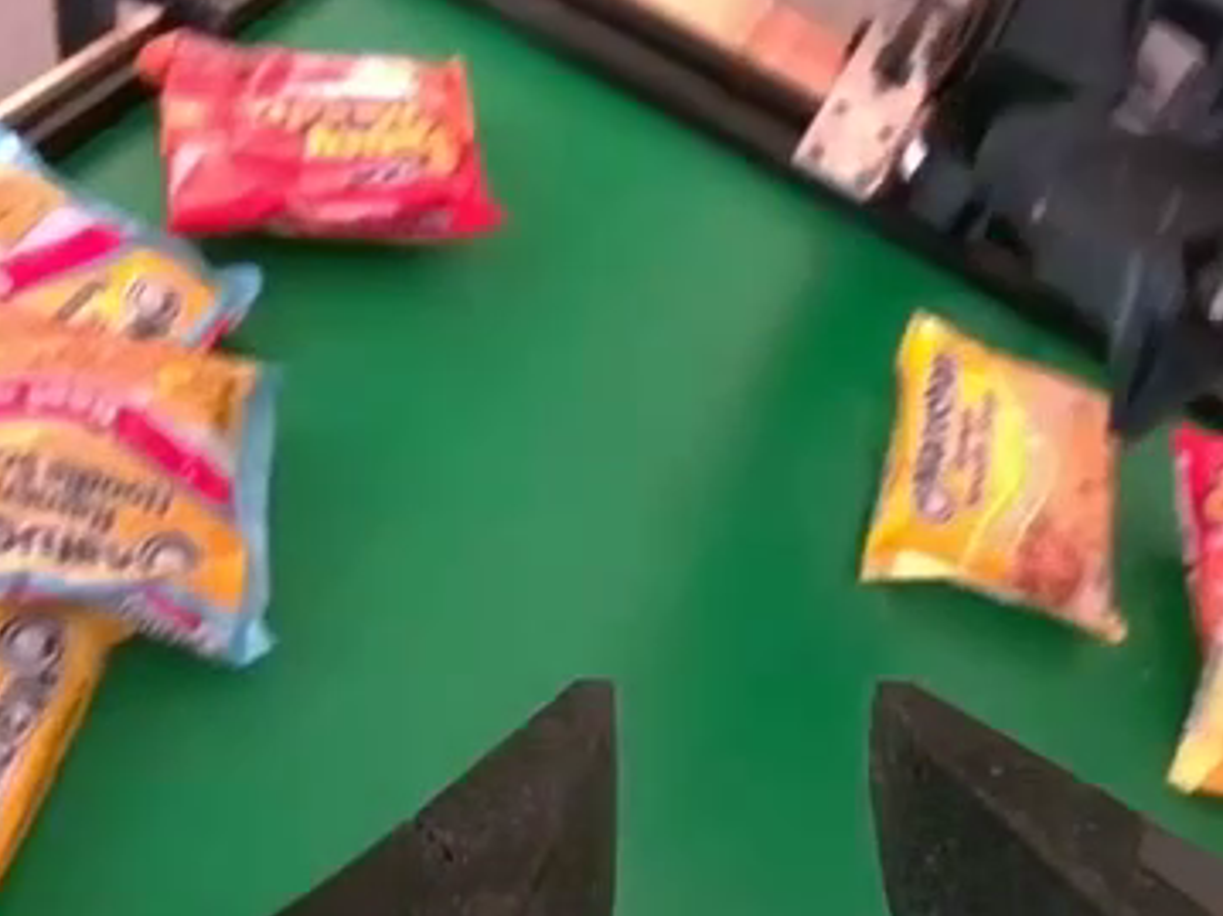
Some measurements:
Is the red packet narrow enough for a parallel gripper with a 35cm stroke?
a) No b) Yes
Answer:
b
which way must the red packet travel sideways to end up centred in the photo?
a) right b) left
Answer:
a
